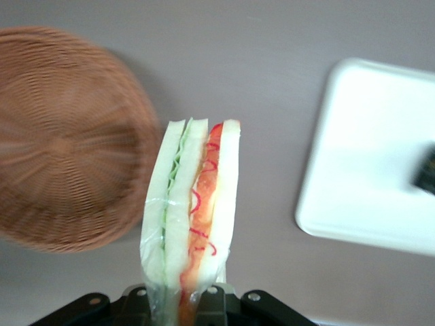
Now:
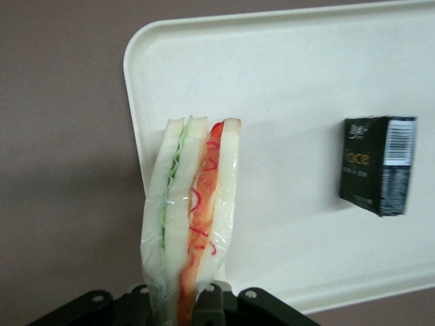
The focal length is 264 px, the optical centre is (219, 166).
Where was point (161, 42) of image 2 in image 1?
[357, 70]
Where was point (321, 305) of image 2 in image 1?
[379, 244]
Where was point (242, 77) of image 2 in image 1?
[391, 102]
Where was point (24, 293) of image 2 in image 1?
hidden
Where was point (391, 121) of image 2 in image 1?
out of view
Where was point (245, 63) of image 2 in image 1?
[396, 95]
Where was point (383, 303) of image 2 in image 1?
[413, 257]
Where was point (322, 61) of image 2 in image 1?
out of view
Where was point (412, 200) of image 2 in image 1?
out of view
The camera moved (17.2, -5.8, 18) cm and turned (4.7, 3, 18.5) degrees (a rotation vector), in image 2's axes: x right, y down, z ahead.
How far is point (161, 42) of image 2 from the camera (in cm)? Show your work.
Same point in image 1: (357, 70)
Lens distortion: small
Corrected for the turn = (357, 70) rotated by (-4.7, -3, -18.5) degrees = (304, 61)
Shift in x = 304 - 161 = 143 px
Pixels from centre = 304 - 219 = 85 px
Depth = (focal length * move right - pixels from centre * move ahead) / shift = (264 * 17.2 - 85 * 18) / 143 = (4540.8 - 1530) / 143 = 3010.8 / 143 = 21.1 cm
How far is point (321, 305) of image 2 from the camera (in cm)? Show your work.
Same point in image 1: (379, 244)
Lens distortion: small
Corrected for the turn = (379, 244) rotated by (-4.7, -3, -18.5) degrees = (383, 212)
Shift in y = 212 - 305 = -93 px
Pixels from centre = 212 - 166 = 46 px
Depth = (focal length * move down - pixels from centre * move ahead) / shift = (264 * (-5.8) - 46 * 18) / (-93) = (-1531.2 - 828) / (-93) = -2359.2 / (-93) = 25.4 cm
